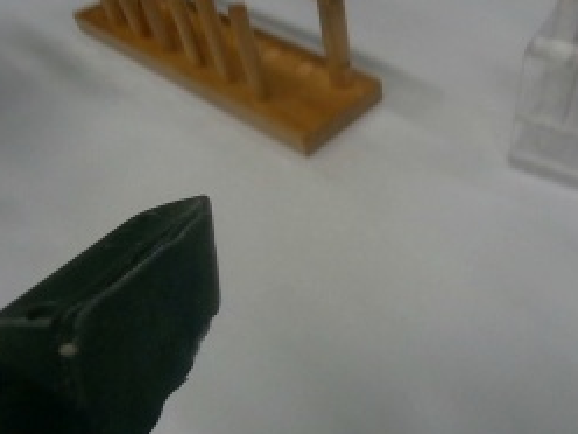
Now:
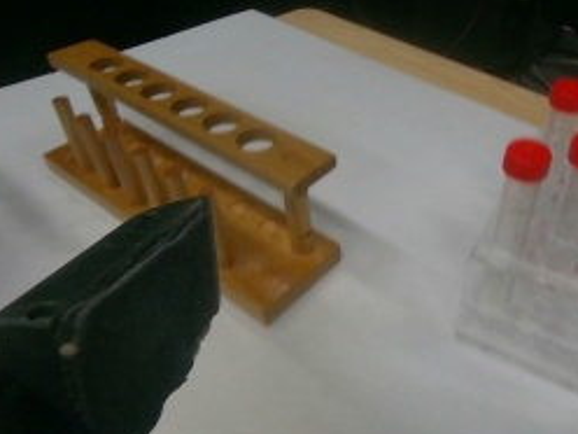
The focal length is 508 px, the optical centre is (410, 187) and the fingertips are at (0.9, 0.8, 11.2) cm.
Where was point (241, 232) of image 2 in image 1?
[277, 71]
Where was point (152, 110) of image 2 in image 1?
out of view
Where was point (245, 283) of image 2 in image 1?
[283, 114]
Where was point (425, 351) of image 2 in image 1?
[475, 178]
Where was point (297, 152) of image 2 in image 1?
out of view
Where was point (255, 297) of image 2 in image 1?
[294, 126]
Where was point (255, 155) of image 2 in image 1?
out of view
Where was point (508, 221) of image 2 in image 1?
[571, 3]
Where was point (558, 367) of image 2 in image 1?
out of view
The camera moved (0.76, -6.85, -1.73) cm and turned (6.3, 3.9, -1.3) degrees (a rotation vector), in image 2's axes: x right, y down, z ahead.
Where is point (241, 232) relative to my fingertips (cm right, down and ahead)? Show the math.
Match in image 1: (277, 71)
Lens distortion: small
Without the rotation = (277, 71) rotated by (-6.3, -3.9, 1.3) degrees = (244, 123)
Shift in y = 123 - 232 = -109 px
Pixels from centre = 123 - 187 = -64 px
Depth = (focal length * move down - pixels from centre * move ahead) / shift = (508 * (-6.85) - (-64) * (-1.73)) / (-109) = (-3479.8 - 110.72) / (-109) = -3590.52 / (-109) = 32.9 cm
Right of the camera = (x - centre x) * depth / focal length = (241 - 410) * 32.9 / 508 = -10.9 cm
Down from the camera = (y - centre y) * depth / focal length = (232 - 187) * 32.9 / 508 = 2.9 cm
Offset = (right, down, depth) - fingertips = (-10.9, 2.9, 32.9) - (0.9, 0.8, 11.2) = (-11.8, 2.1, 21.7) cm
Would the fingertips close on that exact spot? no
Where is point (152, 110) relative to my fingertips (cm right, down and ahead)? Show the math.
Match in image 1: out of view, so can't triangulate
Depth by eye ~ 31.2 cm
Right of the camera ~ -16.0 cm
Down from the camera ~ -4.8 cm
Offset = (right, down, depth) - fingertips = (-16.0, -4.8, 31.2) - (0.9, 0.8, 11.2) = (-16.9, -5.6, 20.0) cm
Would the fingertips close on that exact spot? no
